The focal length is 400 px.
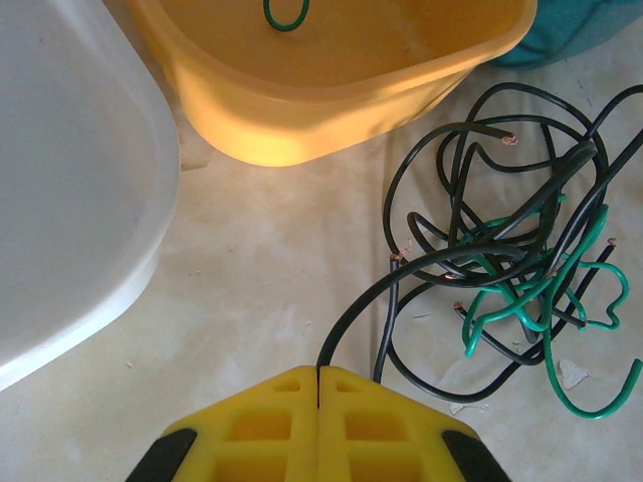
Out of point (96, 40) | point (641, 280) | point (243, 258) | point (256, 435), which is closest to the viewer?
point (256, 435)

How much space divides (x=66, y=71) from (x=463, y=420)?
0.740ft

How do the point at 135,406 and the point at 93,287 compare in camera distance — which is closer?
the point at 93,287

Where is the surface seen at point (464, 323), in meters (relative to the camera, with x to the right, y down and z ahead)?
(0.064, 0.034, 0.169)

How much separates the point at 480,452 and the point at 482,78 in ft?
0.763

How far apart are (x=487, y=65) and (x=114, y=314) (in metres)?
0.245

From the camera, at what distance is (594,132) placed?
0.702 ft

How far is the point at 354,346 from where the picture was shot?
6.43 inches

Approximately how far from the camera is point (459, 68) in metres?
0.141

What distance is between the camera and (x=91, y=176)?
0.520ft

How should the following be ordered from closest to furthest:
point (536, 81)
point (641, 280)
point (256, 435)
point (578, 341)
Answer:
point (256, 435), point (578, 341), point (641, 280), point (536, 81)

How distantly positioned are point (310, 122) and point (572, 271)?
0.146 meters

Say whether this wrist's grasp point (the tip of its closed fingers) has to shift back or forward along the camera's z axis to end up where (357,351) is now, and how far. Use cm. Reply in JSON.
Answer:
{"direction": "forward", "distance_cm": 6.9}

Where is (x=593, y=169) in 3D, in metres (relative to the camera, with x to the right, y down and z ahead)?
(0.166, -0.045, 0.233)

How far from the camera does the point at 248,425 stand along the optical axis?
2.89 inches

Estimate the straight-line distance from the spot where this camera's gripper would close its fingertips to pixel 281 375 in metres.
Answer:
0.013

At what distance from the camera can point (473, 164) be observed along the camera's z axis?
0.211 metres

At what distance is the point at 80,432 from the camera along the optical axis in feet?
0.430

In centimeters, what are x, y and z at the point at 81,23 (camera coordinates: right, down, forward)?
(-6.7, -6.3, 11.2)

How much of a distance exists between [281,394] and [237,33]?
185mm

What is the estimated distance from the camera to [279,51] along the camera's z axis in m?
0.201

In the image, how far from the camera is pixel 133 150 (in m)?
0.165

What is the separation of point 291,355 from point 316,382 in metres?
0.076

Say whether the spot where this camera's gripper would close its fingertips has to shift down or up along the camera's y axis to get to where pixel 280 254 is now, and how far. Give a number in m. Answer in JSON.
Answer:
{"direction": "up", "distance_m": 0.030}

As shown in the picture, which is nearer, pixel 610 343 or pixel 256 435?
pixel 256 435

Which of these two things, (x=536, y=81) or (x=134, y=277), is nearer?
(x=134, y=277)

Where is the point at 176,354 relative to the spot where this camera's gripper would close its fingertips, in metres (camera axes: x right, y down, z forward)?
(-0.052, 0.007, 0.052)
